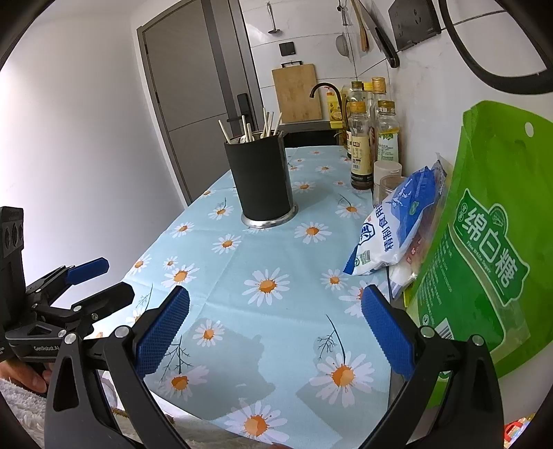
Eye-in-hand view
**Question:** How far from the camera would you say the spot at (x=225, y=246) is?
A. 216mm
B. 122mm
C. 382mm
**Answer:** C

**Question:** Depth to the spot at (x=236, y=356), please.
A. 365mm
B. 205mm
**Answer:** B

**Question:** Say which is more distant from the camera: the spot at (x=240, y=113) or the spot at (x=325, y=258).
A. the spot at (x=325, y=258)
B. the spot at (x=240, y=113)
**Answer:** B

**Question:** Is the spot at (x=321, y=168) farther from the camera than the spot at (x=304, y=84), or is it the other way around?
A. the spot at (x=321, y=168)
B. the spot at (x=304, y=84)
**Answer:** B

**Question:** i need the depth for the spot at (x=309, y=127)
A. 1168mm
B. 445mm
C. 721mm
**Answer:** A

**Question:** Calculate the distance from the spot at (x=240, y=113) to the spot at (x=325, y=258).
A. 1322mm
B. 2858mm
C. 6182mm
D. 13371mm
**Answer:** A

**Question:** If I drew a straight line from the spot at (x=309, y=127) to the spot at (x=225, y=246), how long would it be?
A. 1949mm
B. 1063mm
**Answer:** B

